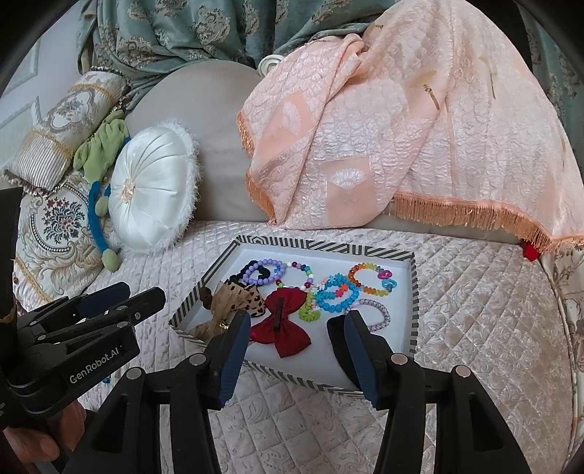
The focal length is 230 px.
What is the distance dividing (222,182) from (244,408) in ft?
1.737

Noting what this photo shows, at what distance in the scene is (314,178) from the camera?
17.18 inches

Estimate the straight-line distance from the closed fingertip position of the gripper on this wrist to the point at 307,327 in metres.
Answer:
0.177

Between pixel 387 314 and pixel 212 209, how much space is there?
0.551 m

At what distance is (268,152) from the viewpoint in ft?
1.363

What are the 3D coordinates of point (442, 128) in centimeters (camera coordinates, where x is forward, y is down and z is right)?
(27.9, -22.8, 25.8)

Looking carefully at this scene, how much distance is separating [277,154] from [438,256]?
36.5cm

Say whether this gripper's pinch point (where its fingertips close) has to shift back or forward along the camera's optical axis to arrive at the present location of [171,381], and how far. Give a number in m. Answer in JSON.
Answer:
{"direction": "back", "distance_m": 0.064}

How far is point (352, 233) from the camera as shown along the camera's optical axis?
456 millimetres

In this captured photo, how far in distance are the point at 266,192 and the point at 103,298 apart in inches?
16.19

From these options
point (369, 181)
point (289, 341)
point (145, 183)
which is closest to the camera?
point (289, 341)

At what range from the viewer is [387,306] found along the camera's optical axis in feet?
0.968

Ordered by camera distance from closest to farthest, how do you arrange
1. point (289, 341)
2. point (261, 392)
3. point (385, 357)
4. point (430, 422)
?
1. point (385, 357)
2. point (430, 422)
3. point (261, 392)
4. point (289, 341)

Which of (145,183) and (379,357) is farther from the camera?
(145,183)

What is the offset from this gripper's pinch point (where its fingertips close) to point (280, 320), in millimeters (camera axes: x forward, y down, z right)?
(162, 45, -19)

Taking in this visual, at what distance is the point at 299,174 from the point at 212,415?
1.426ft

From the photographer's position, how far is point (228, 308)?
10.97 inches

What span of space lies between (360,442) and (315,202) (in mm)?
418

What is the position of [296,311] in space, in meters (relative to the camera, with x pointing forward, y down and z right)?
(0.318, 0.076, 0.004)

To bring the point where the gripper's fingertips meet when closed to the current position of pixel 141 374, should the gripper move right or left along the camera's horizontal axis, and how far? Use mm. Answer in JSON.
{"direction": "left", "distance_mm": 58}

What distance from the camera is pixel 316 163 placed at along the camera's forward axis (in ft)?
1.374

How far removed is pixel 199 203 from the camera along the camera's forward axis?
0.623 metres

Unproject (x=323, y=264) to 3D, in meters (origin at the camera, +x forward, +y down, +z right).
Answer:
(0.385, 0.009, 0.051)

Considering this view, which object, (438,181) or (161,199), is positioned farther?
(161,199)

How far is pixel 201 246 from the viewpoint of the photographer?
518 mm

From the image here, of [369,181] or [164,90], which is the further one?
[164,90]

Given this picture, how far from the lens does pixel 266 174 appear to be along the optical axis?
17.74 inches
